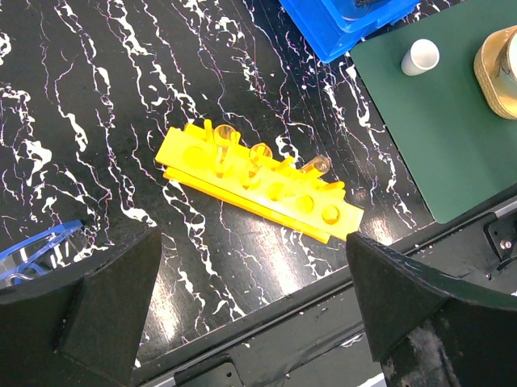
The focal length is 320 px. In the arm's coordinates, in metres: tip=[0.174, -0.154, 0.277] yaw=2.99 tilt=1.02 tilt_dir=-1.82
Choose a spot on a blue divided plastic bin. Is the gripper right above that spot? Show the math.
Blue divided plastic bin: pixel (333, 24)
Where the gripper would land: (223, 239)
Error right in the picture: about 0.123 m
Error up in the picture: about 0.269 m
Picture right, in the arm's axes = (cos(yaw), sin(yaw)) = (cos(2.99), sin(2.99)) = (-0.989, 0.151)
Picture up, in the arm's axes = (-sin(yaw), cos(yaw)) = (-0.151, -0.989)
Move = error right * picture right + error up * picture up = 0.123 * (-0.989, 0.151) + 0.269 * (-0.151, -0.989) = (-0.162, -0.247) m
Goal = tip + move = (0.174, -0.154) + (-0.162, -0.247) = (0.012, -0.401) m
Distance to move = sqrt((-0.162)^2 + (-0.247)^2) = 0.295 m
Lined up (within 0.02 m)? 0.295 >= 0.02, so no
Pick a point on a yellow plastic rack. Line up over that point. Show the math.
Yellow plastic rack: pixel (205, 159)
Where the gripper would land: (223, 239)
Error right in the picture: about -0.027 m
Error up in the picture: about 0.082 m
Picture right, in the arm's axes = (cos(yaw), sin(yaw)) = (cos(2.99), sin(2.99)) = (-0.989, 0.151)
Picture up, in the arm's axes = (-sin(yaw), cos(yaw)) = (-0.151, -0.989)
Move = error right * picture right + error up * picture up = -0.027 * (-0.989, 0.151) + 0.082 * (-0.151, -0.989) = (0.014, -0.085) m
Goal = tip + move = (0.174, -0.154) + (0.014, -0.085) = (0.188, -0.239) m
Distance to move = sqrt(0.014^2 + (-0.085)^2) = 0.086 m
Lined up before moving (within 0.02 m)? 0.086 >= 0.02, so no
